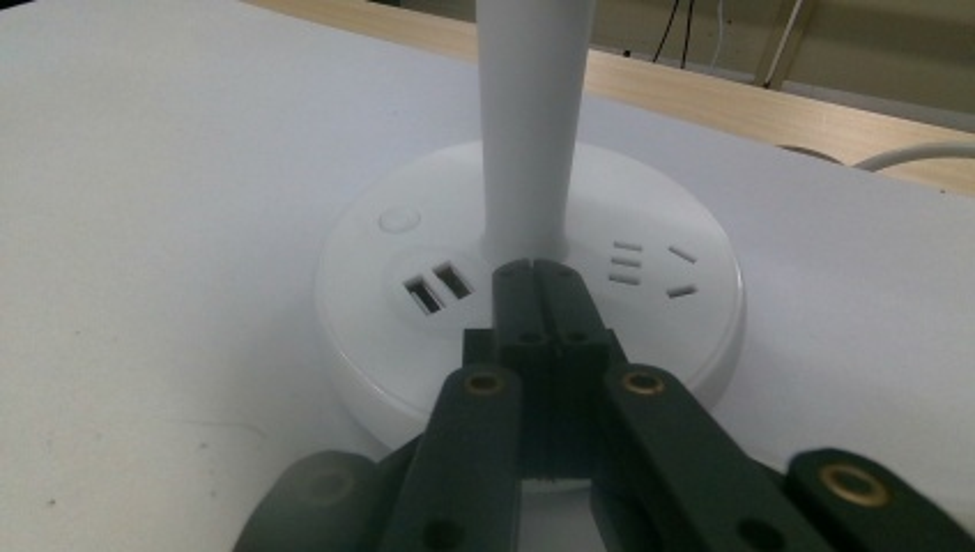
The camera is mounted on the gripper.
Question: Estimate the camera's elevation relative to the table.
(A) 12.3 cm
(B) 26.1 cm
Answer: A

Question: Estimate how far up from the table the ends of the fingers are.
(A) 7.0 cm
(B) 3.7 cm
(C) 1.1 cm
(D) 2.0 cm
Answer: B

